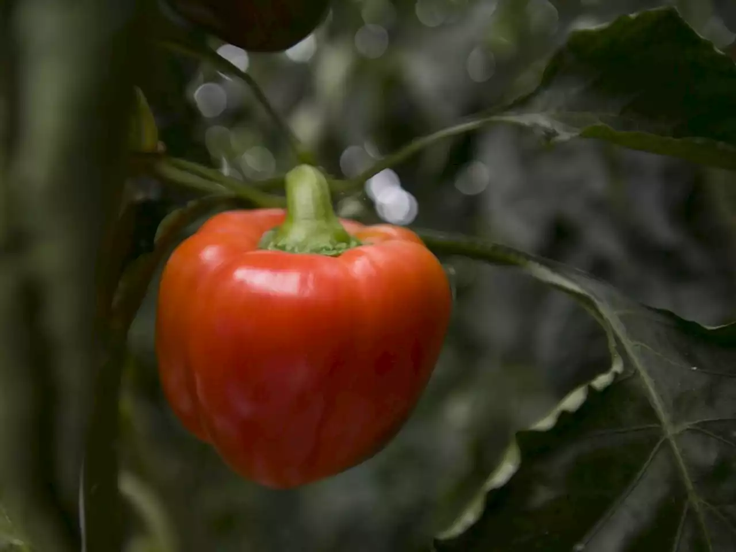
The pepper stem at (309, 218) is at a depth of 0.297 meters.
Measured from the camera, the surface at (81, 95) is 0.252 meters away.
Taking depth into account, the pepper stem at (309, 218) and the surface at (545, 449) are 0.093 meters apart.
